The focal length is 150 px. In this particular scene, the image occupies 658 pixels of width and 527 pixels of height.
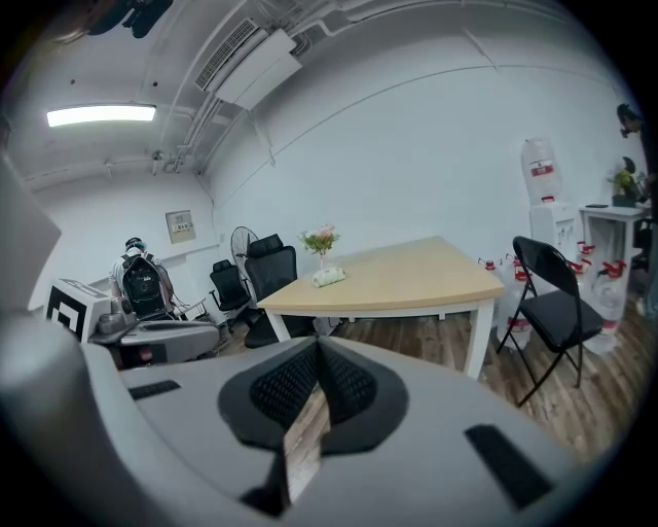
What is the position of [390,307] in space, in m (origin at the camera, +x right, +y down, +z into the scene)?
(0.203, 0.134, 0.434)

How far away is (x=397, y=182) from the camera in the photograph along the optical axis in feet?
3.653

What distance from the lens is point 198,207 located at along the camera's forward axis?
7.690ft

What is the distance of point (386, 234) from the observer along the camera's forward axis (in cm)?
127.9

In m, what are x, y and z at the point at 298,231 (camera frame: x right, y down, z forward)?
(-0.271, -0.357, 1.718)

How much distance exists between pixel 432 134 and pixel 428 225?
0.750m

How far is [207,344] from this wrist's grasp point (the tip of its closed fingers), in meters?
0.126

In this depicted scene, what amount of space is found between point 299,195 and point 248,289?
1.874 m

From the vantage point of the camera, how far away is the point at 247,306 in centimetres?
277.1

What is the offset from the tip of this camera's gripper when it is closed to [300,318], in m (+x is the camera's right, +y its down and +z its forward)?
(-0.151, 0.350, 0.967)

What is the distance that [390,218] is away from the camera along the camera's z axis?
4.023 feet

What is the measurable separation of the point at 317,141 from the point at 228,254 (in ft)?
7.732

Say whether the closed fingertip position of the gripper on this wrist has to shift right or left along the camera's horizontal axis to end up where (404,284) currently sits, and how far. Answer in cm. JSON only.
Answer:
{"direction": "right", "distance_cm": 29.4}

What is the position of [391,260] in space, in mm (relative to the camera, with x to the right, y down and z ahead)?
(385, -10, 826)

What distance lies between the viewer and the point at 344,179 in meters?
1.316

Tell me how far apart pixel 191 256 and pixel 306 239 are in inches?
99.26

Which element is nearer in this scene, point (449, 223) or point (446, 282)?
point (446, 282)

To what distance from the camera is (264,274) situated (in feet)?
4.597

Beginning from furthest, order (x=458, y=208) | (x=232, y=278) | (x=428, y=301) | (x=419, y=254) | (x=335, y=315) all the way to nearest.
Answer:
(x=232, y=278), (x=458, y=208), (x=419, y=254), (x=335, y=315), (x=428, y=301)

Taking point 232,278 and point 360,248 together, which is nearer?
point 360,248

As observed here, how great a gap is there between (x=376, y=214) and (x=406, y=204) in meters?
0.264

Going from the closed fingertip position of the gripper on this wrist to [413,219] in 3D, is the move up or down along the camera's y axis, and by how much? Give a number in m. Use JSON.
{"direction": "up", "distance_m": 0.403}

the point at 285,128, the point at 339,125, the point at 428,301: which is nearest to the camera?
the point at 428,301

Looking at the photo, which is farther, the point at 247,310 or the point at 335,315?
the point at 247,310

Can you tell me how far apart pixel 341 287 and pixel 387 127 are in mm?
1374

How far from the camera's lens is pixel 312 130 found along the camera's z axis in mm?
1317

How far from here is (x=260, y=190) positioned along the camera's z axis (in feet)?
6.067
